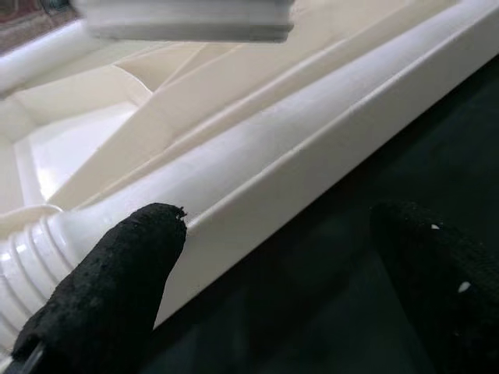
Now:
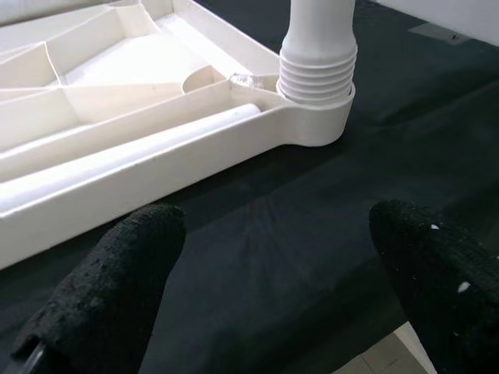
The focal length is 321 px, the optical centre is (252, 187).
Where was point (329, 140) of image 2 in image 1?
out of view
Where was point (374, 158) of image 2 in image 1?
out of view
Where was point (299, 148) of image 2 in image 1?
out of view
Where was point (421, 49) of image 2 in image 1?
out of view
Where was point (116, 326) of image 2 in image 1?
on the gripper
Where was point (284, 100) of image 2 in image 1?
out of view
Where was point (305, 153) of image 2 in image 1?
out of view
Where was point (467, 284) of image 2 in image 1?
on the gripper
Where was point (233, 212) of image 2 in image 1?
out of view
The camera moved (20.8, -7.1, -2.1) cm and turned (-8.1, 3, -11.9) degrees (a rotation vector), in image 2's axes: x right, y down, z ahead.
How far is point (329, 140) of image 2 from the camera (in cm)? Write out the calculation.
In image 1: out of view, so can't triangulate
Estimated depth ≈ 23.6 cm
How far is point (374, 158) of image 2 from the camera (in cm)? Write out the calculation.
In image 1: out of view, so can't triangulate
Estimated depth ≈ 23.1 cm
